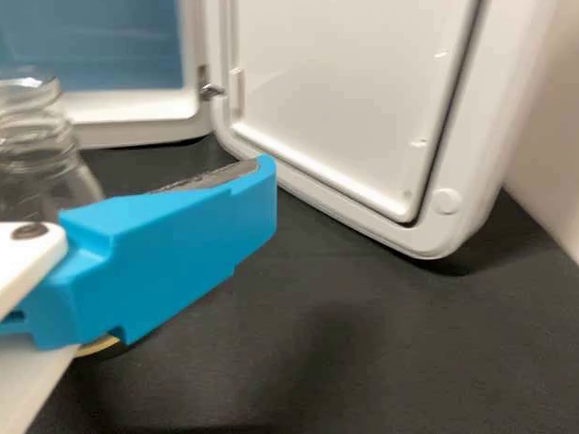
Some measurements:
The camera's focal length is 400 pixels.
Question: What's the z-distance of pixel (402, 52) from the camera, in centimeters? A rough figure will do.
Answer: It's roughly 23 cm from the lens.

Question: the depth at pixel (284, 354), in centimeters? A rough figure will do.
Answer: About 22 cm from the camera.

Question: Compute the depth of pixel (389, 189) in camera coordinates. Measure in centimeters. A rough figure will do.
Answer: Depth: 27 cm.

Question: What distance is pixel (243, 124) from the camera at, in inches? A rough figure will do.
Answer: About 15 in from the camera.

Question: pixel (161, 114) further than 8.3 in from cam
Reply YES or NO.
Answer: YES

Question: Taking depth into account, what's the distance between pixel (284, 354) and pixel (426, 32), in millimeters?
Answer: It's about 190 mm.

